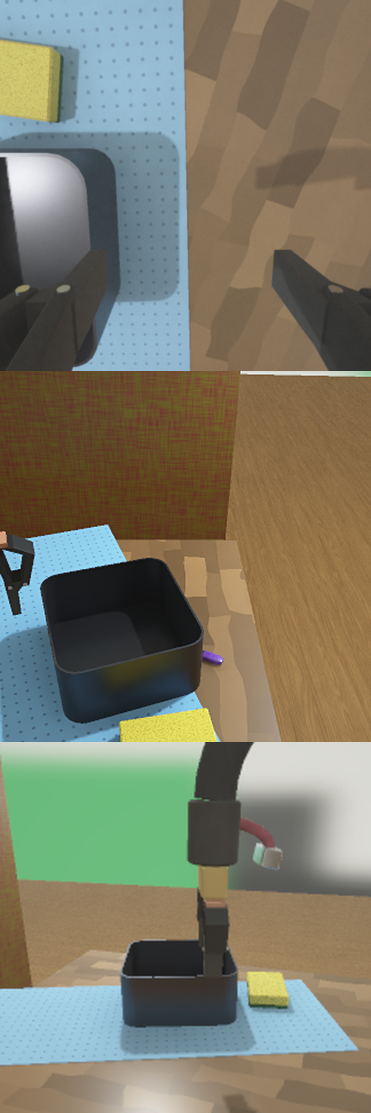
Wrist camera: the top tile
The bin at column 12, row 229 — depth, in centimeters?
27.5 cm
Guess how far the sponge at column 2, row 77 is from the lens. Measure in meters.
0.222 m
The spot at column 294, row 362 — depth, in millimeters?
325 mm
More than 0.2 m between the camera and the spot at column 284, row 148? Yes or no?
Yes
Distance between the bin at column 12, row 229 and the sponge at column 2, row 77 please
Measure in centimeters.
16.8 cm
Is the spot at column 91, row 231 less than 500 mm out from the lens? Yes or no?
Yes
